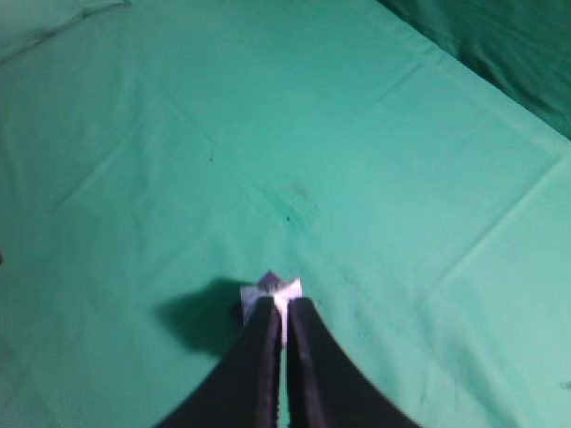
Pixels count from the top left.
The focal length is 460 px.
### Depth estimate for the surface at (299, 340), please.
9.3 centimeters

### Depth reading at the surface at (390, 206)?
58.3 centimeters

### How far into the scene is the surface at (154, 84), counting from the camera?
65.8 centimeters

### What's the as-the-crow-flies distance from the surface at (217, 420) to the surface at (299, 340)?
2.8 centimeters

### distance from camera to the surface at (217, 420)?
6.8 centimeters

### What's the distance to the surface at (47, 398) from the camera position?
47.7 centimeters

